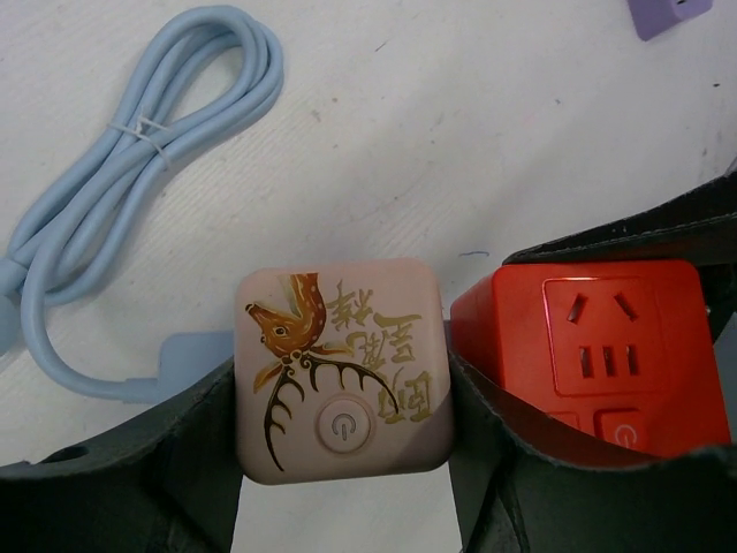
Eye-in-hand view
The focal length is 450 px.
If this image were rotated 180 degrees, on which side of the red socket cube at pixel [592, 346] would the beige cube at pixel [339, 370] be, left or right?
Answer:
Right
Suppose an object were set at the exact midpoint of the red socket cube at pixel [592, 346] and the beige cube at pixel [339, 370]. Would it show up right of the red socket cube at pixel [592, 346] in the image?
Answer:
No
